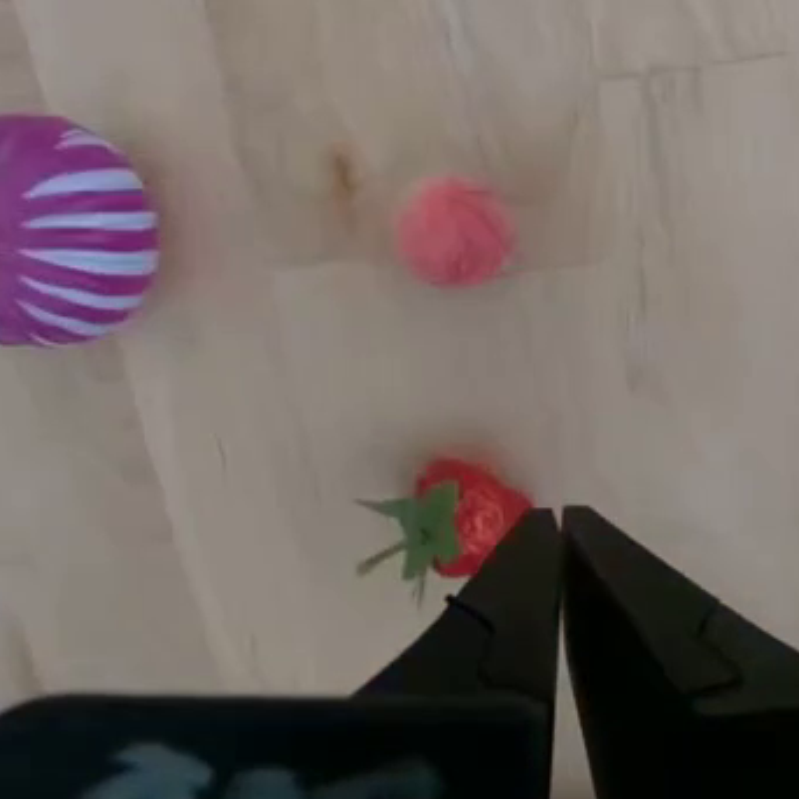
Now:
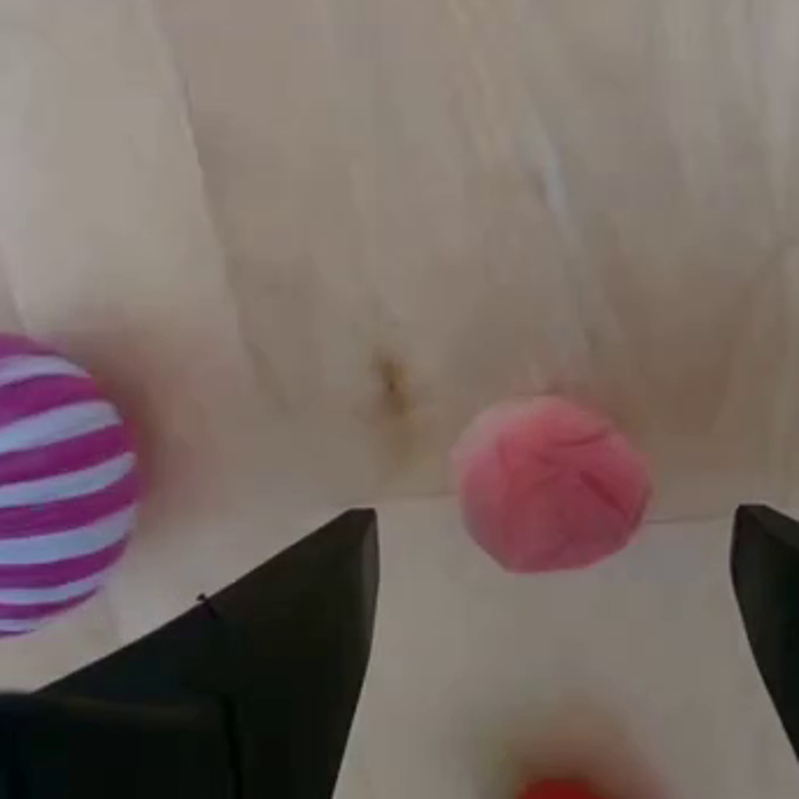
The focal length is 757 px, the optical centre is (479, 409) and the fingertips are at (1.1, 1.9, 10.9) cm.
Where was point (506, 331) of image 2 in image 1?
[423, 134]
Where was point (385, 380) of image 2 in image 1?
[338, 170]
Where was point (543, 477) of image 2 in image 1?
[453, 210]
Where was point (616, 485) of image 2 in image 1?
[496, 222]
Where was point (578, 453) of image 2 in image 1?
[475, 199]
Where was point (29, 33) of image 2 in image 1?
out of view
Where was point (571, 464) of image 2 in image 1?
[471, 205]
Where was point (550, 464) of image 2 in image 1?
[458, 203]
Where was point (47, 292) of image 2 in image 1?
[77, 93]
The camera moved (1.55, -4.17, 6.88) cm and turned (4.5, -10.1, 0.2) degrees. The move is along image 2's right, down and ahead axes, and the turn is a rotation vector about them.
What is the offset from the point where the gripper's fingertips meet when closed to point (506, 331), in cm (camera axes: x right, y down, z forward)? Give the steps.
Same point in image 1: (423, 134)
Lens distortion: small
Corrected for the turn = (423, 134) rotated by (-4.5, 10.1, -0.2) degrees = (556, 199)
Disparity in y = 199 - 331 = -132 px
Pixels from centre = 199 - 409 = -210 px
Depth = (focal length * move down - pixels from centre * move ahead) / disparity = (757 * (-4.17) - (-210) * 6.88) / (-132) = (-3156.69 - (-1444.8)) / (-132) = -1711.89 / (-132) = 13.0 cm
Right of the camera = (x - centre x) * depth / focal length = (506 - 479) * 13.0 / 757 = 0.5 cm
Down from the camera = (y - centre y) * depth / focal length = (331 - 409) * 13.0 / 757 = -1.3 cm
From the fingertips = (right, down, depth) - fingertips = (0.5, -1.3, 13.0) - (1.1, 1.9, 10.9) = (-0.6, -3.2, 2.1) cm
Between the fingers? no
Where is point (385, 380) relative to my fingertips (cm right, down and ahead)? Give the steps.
Same point in image 1: (338, 170)
Lens distortion: small
Corrected for the turn = (338, 170) rotated by (-4.5, 10.1, -0.2) degrees = (474, 238)
Disparity in y = 238 - 380 = -142 px
Pixels from centre = 238 - 409 = -171 px
Depth = (focal length * move down - pixels from centre * move ahead) / disparity = (757 * (-4.17) - (-171) * 6.88) / (-142) = (-3156.69 - (-1176.48)) / (-142) = -1980.21 / (-142) = 13.9 cm
Right of the camera = (x - centre x) * depth / focal length = (385 - 479) * 13.9 / 757 = -1.7 cm
Down from the camera = (y - centre y) * depth / focal length = (380 - 409) * 13.9 / 757 = -0.5 cm
From the fingertips = (right, down, depth) - fingertips = (-1.7, -0.5, 13.9) - (1.1, 1.9, 10.9) = (-2.8, -2.4, 3.0) cm
Between the fingers? no
